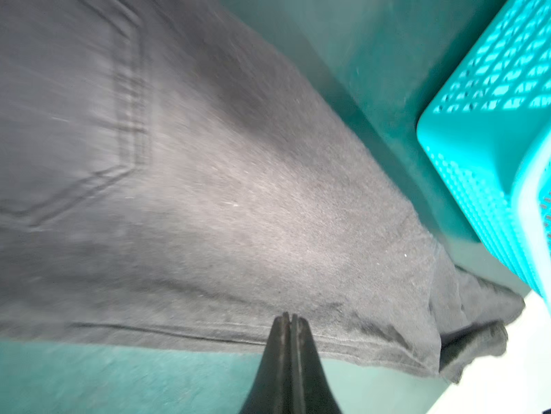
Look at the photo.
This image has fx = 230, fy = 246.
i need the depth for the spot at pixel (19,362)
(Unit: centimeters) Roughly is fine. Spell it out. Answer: Sixteen centimetres
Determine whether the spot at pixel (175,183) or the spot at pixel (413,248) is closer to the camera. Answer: The spot at pixel (175,183)
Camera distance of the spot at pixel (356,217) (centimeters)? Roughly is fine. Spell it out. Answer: Twenty centimetres
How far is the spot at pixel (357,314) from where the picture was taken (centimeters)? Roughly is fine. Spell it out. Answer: Twenty-six centimetres
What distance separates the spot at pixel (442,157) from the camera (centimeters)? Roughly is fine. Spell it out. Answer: Sixteen centimetres
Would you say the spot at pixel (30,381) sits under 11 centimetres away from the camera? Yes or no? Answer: No
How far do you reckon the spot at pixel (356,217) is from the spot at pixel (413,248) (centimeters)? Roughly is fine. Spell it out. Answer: Ten centimetres
